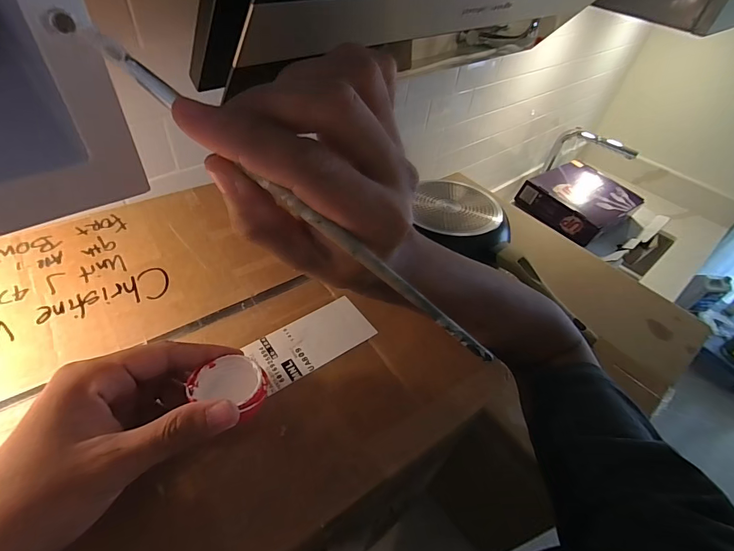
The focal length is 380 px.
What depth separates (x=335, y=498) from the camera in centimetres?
23.7

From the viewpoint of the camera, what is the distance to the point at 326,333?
12.72 inches

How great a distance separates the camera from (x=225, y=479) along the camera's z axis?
0.237m

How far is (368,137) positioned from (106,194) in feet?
0.392

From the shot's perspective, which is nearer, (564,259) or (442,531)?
(442,531)

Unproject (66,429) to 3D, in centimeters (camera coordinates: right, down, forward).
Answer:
(-14.7, 7.6, 18.6)

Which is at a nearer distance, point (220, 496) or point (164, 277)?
point (220, 496)

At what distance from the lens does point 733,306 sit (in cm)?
199.4

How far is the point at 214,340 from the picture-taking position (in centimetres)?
31.2

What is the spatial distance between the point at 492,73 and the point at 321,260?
853 mm

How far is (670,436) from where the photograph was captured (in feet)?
5.634

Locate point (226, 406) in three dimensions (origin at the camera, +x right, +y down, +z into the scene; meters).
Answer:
(-0.076, 0.071, 0.205)

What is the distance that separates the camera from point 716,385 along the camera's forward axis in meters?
1.725

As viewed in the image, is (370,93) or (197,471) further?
(197,471)

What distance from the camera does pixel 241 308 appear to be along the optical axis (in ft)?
1.112

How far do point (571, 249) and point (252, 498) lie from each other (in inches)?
27.51

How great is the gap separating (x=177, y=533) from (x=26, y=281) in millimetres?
263

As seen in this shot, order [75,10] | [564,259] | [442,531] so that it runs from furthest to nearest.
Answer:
[564,259], [442,531], [75,10]

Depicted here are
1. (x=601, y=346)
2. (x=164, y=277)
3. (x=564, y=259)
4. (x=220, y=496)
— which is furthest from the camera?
(x=564, y=259)

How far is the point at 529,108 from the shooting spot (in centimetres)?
119.5

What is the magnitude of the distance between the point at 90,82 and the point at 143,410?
0.639 ft

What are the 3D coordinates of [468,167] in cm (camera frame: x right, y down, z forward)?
(28.3, -30.0, 106.2)

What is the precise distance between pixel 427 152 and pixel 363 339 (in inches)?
26.50
